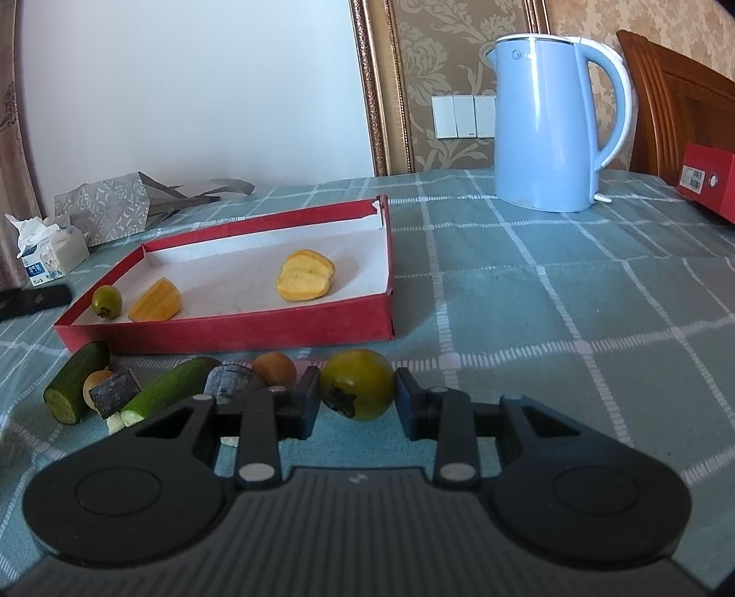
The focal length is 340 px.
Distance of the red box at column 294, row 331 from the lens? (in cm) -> 20.9cm, roughly.
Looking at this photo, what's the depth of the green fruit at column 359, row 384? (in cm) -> It's roughly 12.5cm from the lens.
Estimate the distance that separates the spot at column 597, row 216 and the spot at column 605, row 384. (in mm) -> It comes to 294mm.
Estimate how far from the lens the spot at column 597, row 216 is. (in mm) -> I'd estimate 347mm.
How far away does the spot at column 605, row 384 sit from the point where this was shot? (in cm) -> The spot at column 605, row 384 sits about 15.1cm away.
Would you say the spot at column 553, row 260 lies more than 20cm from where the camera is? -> Yes
